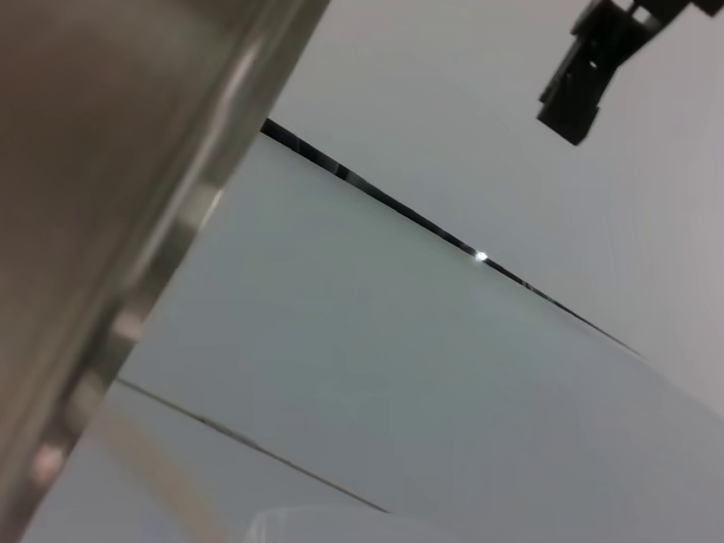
is the camera less than 49 centimeters away from point (644, 133)
(yes/no)
No.
Is it the case that point (658, 111) lies farther from the camera than point (671, 347)? (yes/no)
No.
Report the depth value at point (495, 423). In cm, please.
Approx. 68.9 centimeters.
Identify whichever of point (151, 468) and point (568, 502) lies farther from the camera.
Point (568, 502).
Looking at this photo, what's the depth of point (271, 150) (cm)?
Approx. 82.7 centimeters.
Please determine how far apart point (271, 150) and point (644, 133) are. In cm, please.
Approx. 40.7 centimeters.
